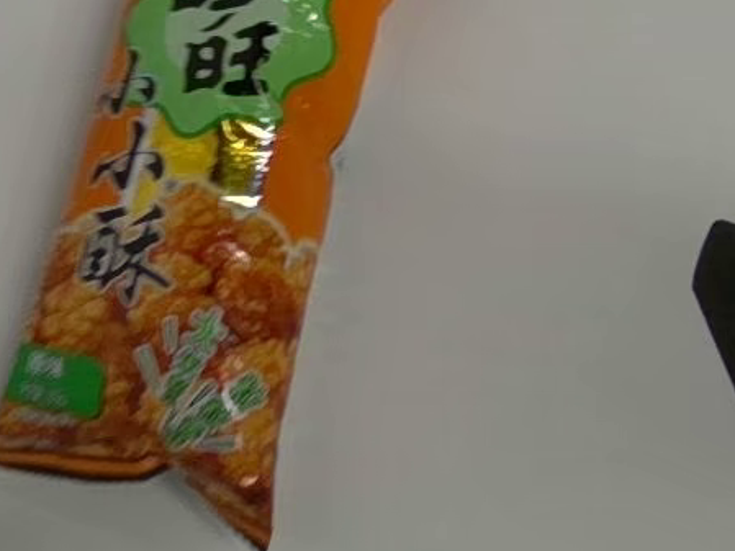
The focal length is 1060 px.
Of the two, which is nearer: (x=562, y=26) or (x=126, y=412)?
(x=126, y=412)

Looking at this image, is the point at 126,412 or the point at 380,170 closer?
the point at 126,412

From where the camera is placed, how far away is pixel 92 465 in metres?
0.315

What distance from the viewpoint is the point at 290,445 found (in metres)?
0.329

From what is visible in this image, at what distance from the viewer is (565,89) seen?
34.5cm

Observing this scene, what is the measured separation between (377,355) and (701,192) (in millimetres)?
108

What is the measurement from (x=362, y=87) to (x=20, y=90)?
129mm

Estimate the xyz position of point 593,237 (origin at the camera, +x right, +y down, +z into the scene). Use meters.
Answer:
(0.067, -0.011, 0.332)

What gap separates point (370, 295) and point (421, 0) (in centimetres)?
10.2

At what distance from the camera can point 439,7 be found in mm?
358

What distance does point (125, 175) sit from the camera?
1.017 feet

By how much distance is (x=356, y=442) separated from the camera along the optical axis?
0.327 meters

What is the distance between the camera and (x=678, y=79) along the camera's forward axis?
1.117 ft

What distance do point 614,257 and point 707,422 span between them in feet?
0.180

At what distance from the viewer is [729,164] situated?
1.088ft

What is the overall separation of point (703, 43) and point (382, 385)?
145 mm

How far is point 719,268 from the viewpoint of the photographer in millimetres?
127

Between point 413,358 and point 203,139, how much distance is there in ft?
0.306

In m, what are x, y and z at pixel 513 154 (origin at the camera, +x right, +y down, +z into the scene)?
(0.044, -0.038, 0.342)

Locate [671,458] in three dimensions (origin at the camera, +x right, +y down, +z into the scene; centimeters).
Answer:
(8.6, 5.3, 31.4)
